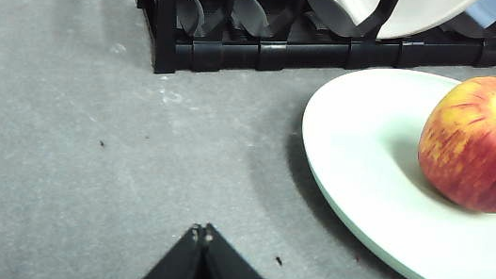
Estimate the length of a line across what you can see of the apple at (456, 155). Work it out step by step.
Real size ≈ 6.7 cm
Opposite edges: (456, 86), (456, 203)
Apparent size = 203 - 86 = 117 px
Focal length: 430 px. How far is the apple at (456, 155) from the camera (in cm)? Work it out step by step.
Distance = focal length * real size / apparent size = 430 * 6.7 / 117 = 24.6 cm
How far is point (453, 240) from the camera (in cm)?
24.0
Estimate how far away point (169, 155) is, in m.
0.264
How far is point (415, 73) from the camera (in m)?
0.325
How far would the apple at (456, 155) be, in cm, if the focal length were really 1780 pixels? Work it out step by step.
Distance = focal length * real size / apparent size = 1780 * 6.7 / 117 = 101.9 cm
